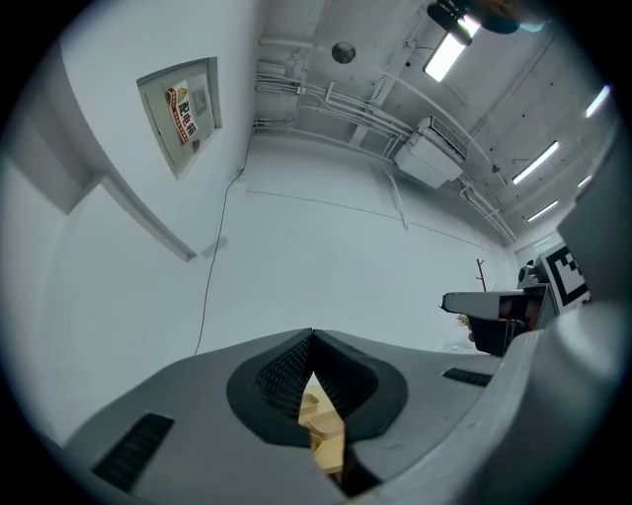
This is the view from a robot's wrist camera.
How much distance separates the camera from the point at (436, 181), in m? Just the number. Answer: 1.732
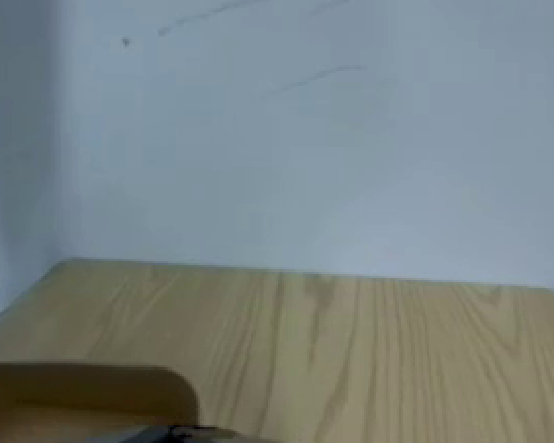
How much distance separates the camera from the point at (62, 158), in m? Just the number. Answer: 0.303
